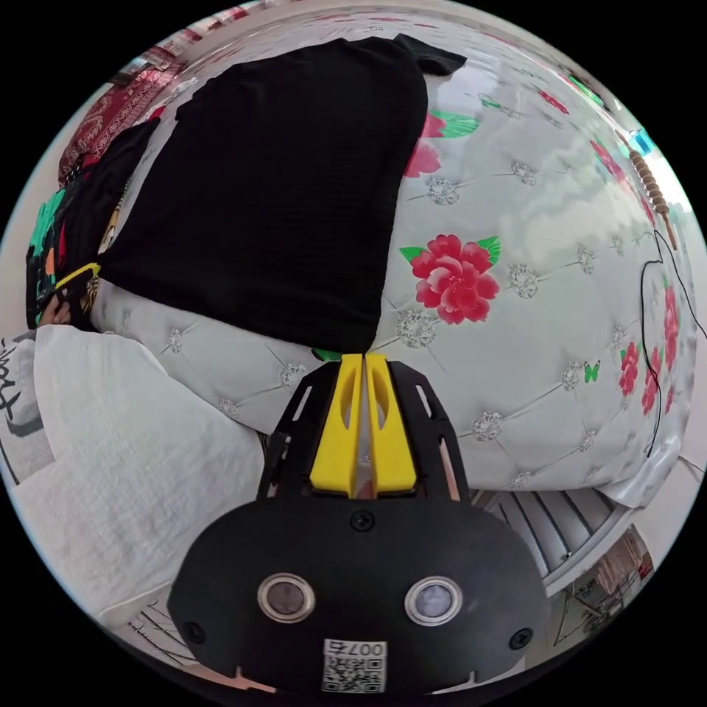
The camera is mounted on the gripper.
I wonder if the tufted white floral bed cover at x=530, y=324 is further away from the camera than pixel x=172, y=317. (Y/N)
N
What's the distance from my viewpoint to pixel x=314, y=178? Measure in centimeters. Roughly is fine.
Pixel x=314, y=178 sits about 19 cm away.
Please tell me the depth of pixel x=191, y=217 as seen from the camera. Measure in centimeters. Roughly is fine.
23 cm.
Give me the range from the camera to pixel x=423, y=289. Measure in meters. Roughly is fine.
Roughly 0.21 m from the viewpoint.
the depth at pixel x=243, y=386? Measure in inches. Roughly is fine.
10 in or so.
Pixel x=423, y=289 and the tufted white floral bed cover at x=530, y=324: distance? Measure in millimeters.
Around 138 mm.
